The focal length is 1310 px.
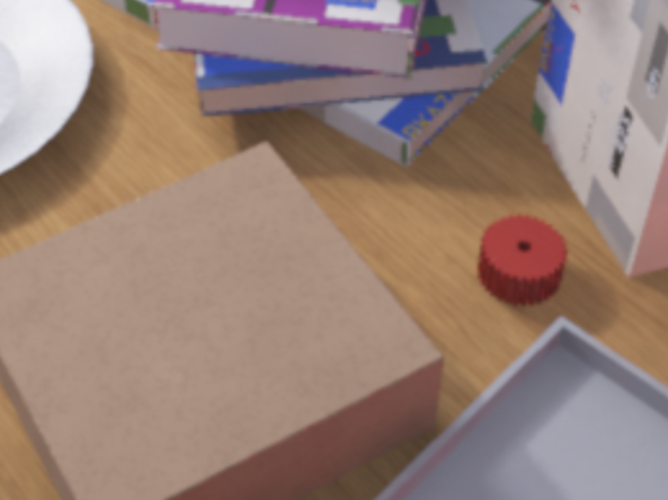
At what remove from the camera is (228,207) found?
23.00 inches

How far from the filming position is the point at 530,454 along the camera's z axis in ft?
1.862

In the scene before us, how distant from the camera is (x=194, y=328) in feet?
1.780

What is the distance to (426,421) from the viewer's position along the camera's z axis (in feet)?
1.867

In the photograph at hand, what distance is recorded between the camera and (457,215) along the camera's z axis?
0.654 metres

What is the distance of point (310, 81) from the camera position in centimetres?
66.3

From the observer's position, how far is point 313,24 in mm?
641
